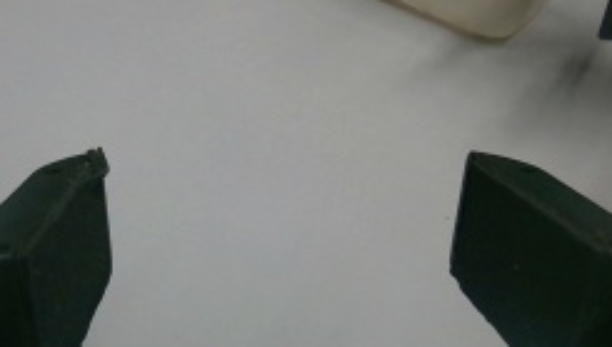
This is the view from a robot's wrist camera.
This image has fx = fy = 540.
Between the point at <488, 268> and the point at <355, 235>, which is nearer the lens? point at <488, 268>
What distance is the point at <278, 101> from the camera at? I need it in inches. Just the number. 12.0
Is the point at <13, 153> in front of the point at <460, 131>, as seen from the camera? yes
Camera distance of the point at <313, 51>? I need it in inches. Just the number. 14.0
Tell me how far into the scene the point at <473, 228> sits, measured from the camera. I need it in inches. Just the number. 4.0
